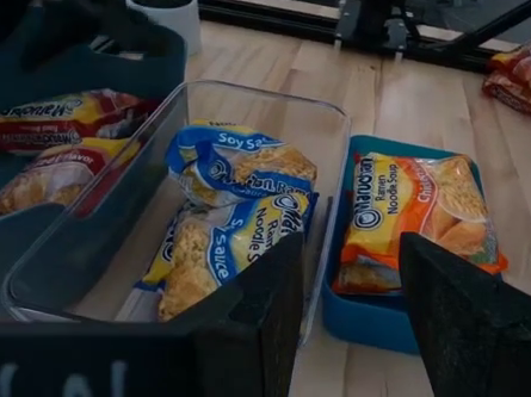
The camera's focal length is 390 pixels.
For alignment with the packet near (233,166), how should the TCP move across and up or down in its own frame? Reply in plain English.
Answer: The alignment correction needed for the packet near (233,166) in the gripper's own frame is 80 mm to the left and 32 mm down.
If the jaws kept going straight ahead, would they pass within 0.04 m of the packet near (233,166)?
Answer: Nope.
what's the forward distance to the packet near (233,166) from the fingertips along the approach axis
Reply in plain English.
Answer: In the gripper's forward direction, the gap from the tips to the packet near (233,166) measures 189 mm.
